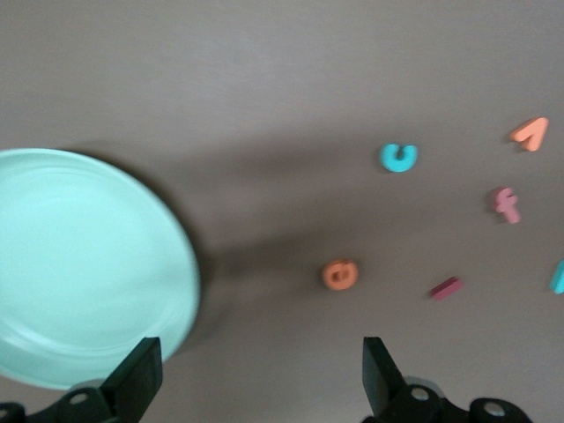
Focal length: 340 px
the green plate at pixel (80, 265) left or right of hand:
Left.
